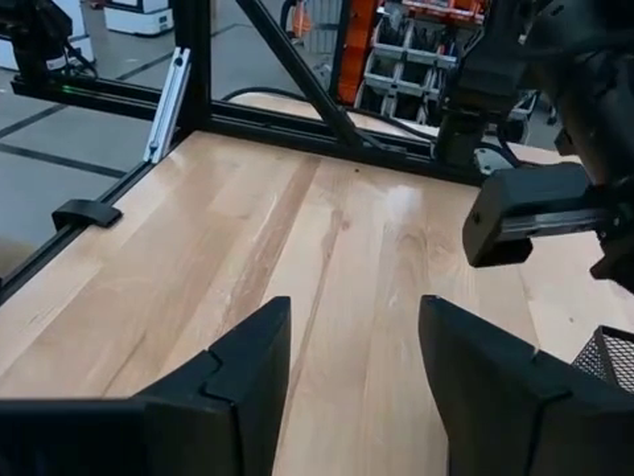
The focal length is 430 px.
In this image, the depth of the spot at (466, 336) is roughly 78 mm.
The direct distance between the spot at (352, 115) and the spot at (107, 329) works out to 516 mm.
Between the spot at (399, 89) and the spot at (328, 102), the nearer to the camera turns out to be the spot at (328, 102).
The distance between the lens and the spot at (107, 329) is 313 mm.
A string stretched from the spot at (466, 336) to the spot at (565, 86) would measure 181 mm.
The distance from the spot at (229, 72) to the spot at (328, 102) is 2776 mm.
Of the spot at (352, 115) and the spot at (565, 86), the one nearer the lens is the spot at (565, 86).
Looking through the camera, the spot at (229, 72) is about 3061 mm away.
